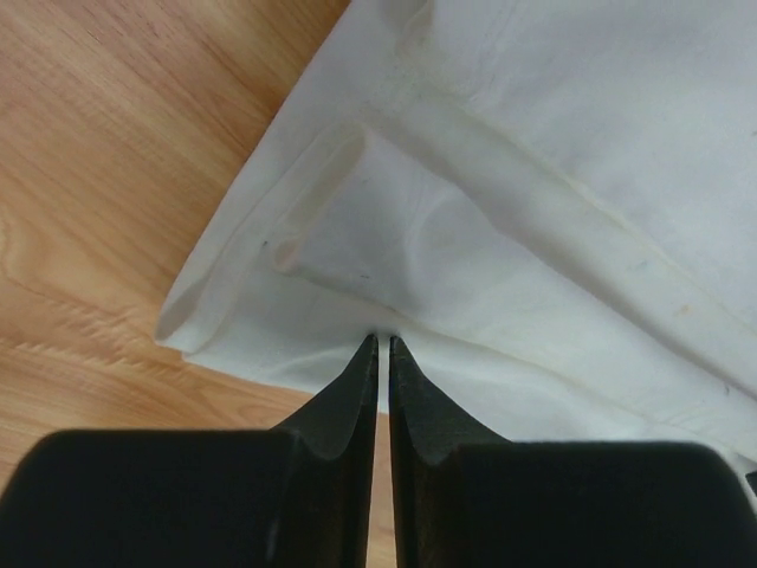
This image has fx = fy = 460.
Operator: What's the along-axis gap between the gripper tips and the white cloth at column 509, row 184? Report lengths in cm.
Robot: Still 2.1 centimetres.
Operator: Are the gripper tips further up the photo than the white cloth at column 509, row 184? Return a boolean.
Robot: False.
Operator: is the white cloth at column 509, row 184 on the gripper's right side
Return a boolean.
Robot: true
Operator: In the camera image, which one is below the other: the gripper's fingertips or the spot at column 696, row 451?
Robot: The spot at column 696, row 451 appears below the gripper's fingertips in the camera image.
